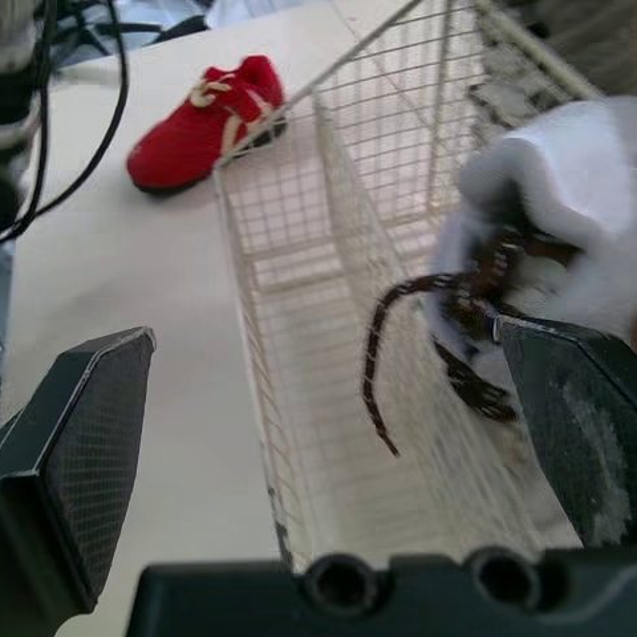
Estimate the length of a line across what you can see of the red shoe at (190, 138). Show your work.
Physical size ≈ 15.5 cm
Edges: (140, 187), (270, 62)
Size in pixels = √((270 − 140)² + (187 − 62)²) = 180 px
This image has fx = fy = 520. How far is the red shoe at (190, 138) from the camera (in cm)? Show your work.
Distance = focal length × physical size ÷ size in pixels = 520 × 15.5 ÷ 180 = 44.8 cm
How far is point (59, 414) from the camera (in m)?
0.065
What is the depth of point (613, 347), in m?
0.076
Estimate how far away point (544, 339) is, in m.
0.086
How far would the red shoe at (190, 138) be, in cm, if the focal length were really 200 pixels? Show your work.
Distance = focal length × physical size ÷ size in pixels = 200 × 15.5 ÷ 180 = 17.2 cm
